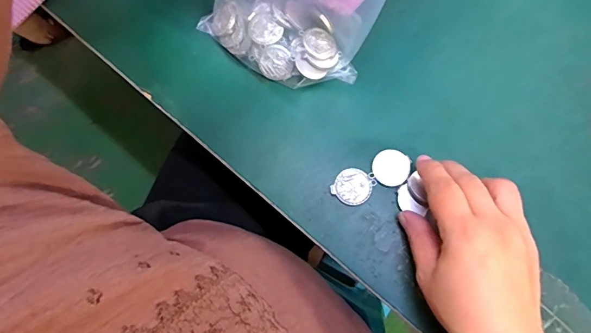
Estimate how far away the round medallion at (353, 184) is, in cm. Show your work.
Edge pixels: (364, 171), (342, 203)
Real size ≈ 3.1 cm
Size in the image = √((364 − 342)² + (203 − 171)²) = 39 px
Focal length ≈ 410 px
Distance from the camera = focal length × real size ÷ size in the image = 410 × 3.1 ÷ 39 = 32.6 cm
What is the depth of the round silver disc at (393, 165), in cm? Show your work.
Edge pixels: (371, 168), (411, 168)
Real size ≈ 3.2 cm
Size in the image = 411 − 371 = 40 px
Distance from the camera = focal length × real size ÷ size in the image = 410 × 3.2 ÷ 40 = 32.8 cm
